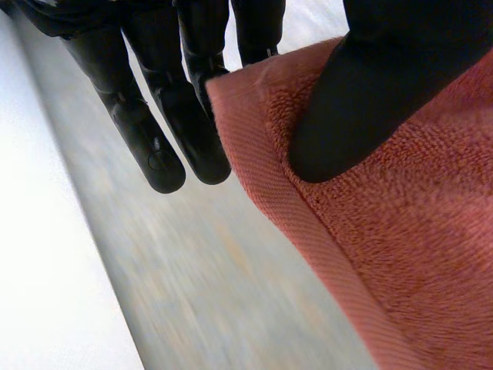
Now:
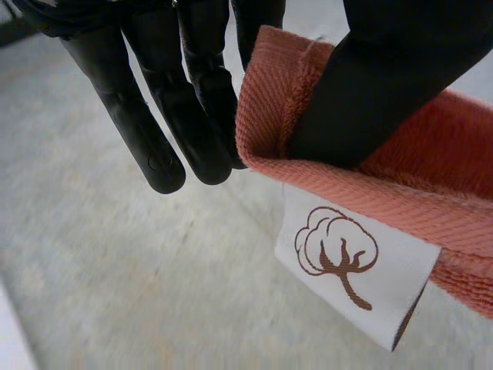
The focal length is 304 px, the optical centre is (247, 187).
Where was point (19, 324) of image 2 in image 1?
[86, 218]
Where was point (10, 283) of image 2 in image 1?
[77, 180]
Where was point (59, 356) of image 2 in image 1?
[123, 248]
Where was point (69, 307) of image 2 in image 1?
[131, 201]
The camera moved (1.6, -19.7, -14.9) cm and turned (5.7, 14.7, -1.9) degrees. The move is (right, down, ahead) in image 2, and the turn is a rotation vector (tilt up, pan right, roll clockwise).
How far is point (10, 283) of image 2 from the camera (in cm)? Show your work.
Same point in image 1: (77, 180)
Lens distortion: small
Corrected for the turn = (77, 180) rotated by (-5.7, -14.7, 1.9) degrees = (-46, 204)
Parallax in y = 204 - 283 = -79 px
Pixels from centre = 204 - 187 = 17 px
Depth = (focal length · move down - pixels from centre · move ahead) / parallax = (304 · (-19.7) - 17 · (-14.9)) / (-79) = (-5988.8 - (-253.3)) / (-79) = -5735.5 / (-79) = 72.6 cm
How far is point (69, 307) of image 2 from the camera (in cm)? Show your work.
Same point in image 1: (131, 201)
Lens distortion: small
Corrected for the turn = (131, 201) rotated by (-5.7, -14.7, 1.9) degrees = (27, 230)
Parallax in y = 230 - 307 = -77 px
Pixels from centre = 230 - 187 = 43 px
Depth = (focal length · move down - pixels from centre · move ahead) / parallax = (304 · (-19.7) - 43 · (-14.9)) / (-77) = (-5988.8 - (-640.7)) / (-77) = -5348.1 / (-77) = 69.5 cm
